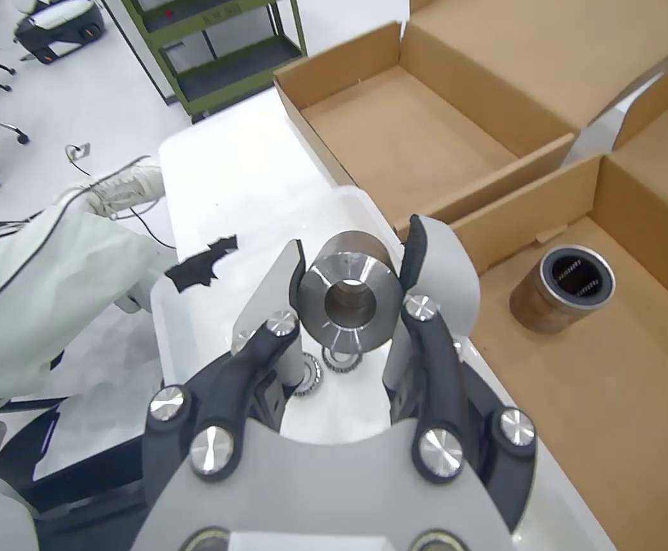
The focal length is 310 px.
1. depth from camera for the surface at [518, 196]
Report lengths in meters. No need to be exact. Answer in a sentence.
The distance between the lens and the surface at [518, 196] is 0.25 m.
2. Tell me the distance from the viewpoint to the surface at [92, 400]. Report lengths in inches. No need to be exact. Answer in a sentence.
In camera coordinates, the surface at [92, 400] has a depth of 23 in.
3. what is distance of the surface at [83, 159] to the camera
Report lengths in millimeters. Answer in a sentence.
The surface at [83, 159] lies at roughly 1498 mm from the camera.
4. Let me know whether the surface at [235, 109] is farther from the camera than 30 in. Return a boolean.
False
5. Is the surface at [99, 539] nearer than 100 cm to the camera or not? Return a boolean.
True
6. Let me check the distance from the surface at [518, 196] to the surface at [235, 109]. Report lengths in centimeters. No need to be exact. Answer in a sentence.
Going straight from the surface at [518, 196] to the surface at [235, 109] covers 46 cm.
